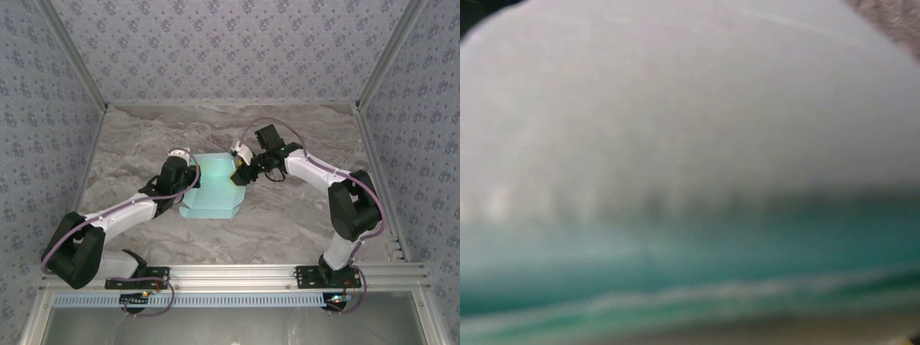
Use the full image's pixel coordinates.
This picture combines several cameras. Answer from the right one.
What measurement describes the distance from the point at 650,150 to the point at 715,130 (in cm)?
2.9

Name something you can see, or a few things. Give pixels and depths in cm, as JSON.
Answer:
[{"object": "paper box", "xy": [690, 143], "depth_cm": 11.8}]

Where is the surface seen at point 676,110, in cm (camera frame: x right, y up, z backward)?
(-0.6, 2.7, -12.1)

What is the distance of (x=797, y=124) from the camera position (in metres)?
0.125

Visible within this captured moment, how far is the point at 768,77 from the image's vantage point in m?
0.129

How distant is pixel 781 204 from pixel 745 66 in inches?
2.55

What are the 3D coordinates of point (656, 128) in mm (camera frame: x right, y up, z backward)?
(-15, 19, -119)

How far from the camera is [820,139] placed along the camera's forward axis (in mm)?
124

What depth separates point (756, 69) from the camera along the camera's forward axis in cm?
12.9

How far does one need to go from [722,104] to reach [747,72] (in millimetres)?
20

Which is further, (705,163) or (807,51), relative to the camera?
(807,51)

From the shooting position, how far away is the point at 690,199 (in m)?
0.113

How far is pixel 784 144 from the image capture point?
12.2 cm

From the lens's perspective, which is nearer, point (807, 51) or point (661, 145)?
point (661, 145)

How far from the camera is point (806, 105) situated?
0.128m

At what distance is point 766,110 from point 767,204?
42mm

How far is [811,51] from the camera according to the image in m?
0.138
